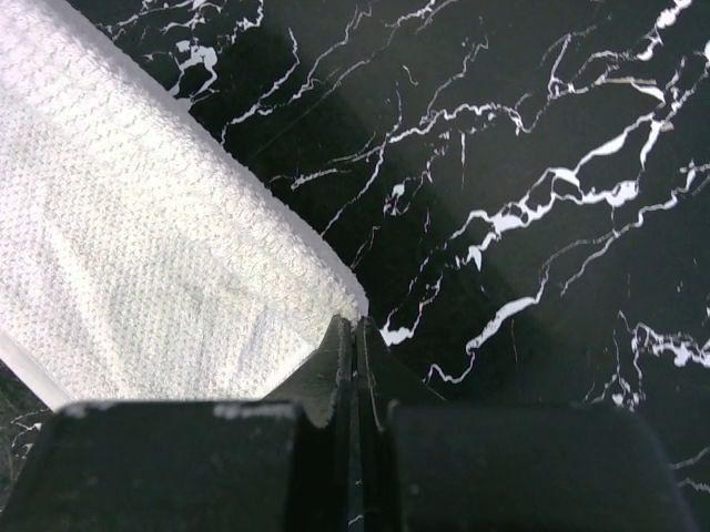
> How far away does the spot at pixel (666,206) sit from the point where this was shot?
(a) 28.2 inches
(b) 16.7 inches
(c) 9.9 inches
(c)
> How far away does the spot at pixel (100,81) sit from the point where this was shot?
(a) 7.0 inches
(b) 13.8 inches
(c) 27.3 inches
(a)
> How far away does the spot at pixel (82,346) sit from the point where this was shot?
(a) 17.9 inches
(b) 8.9 inches
(b)
> How far away does the spot at pixel (492,79) sit from the point where this was shot?
(a) 9.9 inches
(b) 5.5 inches
(a)
> How far away does the spot at pixel (44,48) sit from the point where this was shot?
(a) 7.2 inches
(b) 3.7 inches
(c) 14.2 inches
(d) 1.9 inches
(a)
> How far away does the spot at pixel (686,365) sit from the point where this was shot?
(a) 9.7 inches
(b) 21.6 inches
(c) 14.5 inches
(a)
> How much distance separates the camera from the spot at pixel (115,346)?
(a) 8.9 inches
(b) 4.7 inches
(c) 2.5 inches
(d) 16.7 inches
(a)
> How far from the spot at pixel (115,346) is the spot at pixel (666,206)?
(a) 6.9 inches
(b) 12.5 inches
(c) 3.8 inches
(b)
